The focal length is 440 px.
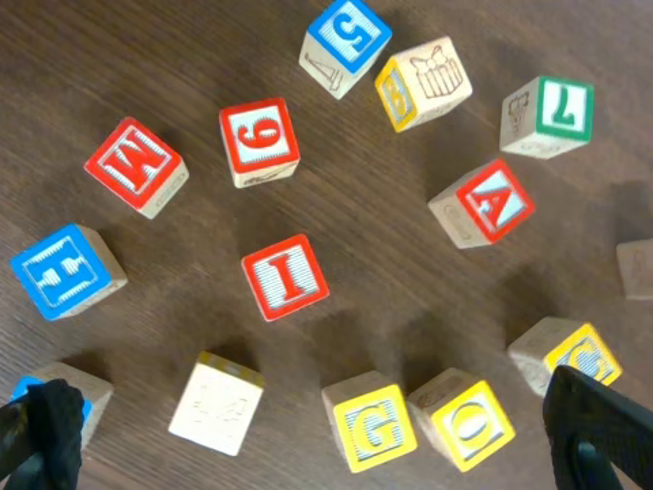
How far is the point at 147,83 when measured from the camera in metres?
0.215

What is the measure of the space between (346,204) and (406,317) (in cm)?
6.6

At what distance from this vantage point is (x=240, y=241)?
0.713ft

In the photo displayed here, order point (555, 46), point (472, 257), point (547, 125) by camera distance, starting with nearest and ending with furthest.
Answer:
point (547, 125) < point (472, 257) < point (555, 46)

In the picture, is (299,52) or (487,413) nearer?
(487,413)

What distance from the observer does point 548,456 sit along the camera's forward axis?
0.783ft

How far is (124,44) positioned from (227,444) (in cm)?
19.6

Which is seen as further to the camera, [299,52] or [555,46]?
[555,46]

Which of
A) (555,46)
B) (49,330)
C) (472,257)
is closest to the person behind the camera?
(49,330)

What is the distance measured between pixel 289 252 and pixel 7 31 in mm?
177

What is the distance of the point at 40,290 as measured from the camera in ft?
0.559

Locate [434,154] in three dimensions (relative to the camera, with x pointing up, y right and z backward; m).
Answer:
(0.048, 0.058, -0.241)

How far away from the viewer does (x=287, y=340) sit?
218 mm

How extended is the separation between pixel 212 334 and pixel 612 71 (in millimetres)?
272

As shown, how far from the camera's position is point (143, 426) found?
7.95 inches

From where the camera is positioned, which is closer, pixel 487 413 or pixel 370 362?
pixel 487 413

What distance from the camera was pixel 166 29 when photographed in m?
0.219

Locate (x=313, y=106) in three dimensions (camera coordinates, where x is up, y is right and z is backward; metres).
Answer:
(0.072, -0.007, -0.230)

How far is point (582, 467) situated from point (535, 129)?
0.174 m

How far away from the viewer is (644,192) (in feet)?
0.865

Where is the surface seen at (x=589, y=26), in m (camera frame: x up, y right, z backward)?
(0.128, 0.154, -0.267)

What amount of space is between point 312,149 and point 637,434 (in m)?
0.185

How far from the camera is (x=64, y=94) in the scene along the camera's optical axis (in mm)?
207
